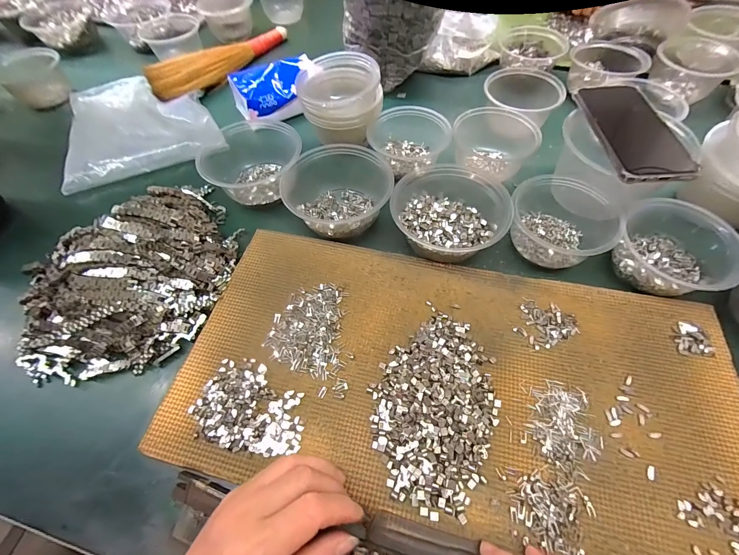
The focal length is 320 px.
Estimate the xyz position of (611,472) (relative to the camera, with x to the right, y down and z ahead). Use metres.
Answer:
(0.202, 0.163, 0.267)

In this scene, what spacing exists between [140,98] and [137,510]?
600 millimetres

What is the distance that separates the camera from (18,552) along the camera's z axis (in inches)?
31.72

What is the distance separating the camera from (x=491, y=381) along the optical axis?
0.307 m

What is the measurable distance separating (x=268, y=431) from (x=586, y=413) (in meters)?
0.288

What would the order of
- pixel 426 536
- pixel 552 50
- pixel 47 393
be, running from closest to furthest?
pixel 426 536
pixel 47 393
pixel 552 50

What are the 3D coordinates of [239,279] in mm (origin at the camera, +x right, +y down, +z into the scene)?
(-155, 3, 380)

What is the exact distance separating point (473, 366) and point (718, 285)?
10.33 inches

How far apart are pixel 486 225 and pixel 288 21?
72.9 centimetres

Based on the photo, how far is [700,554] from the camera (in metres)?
0.236

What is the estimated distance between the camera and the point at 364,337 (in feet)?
1.103

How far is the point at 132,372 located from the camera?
32.9cm

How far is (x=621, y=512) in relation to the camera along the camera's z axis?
9.96 inches

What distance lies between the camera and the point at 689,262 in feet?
1.177

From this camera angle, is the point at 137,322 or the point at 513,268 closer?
the point at 137,322

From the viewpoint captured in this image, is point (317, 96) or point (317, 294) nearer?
point (317, 294)

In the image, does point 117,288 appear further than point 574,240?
No

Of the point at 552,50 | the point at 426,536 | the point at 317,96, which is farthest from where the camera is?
the point at 552,50

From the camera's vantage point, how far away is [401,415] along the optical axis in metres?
0.288

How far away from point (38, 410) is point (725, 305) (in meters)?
0.733

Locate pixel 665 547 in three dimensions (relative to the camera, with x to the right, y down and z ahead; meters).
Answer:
(0.223, 0.203, 0.240)

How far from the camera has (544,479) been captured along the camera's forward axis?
10.37 inches

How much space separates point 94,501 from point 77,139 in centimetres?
52.8
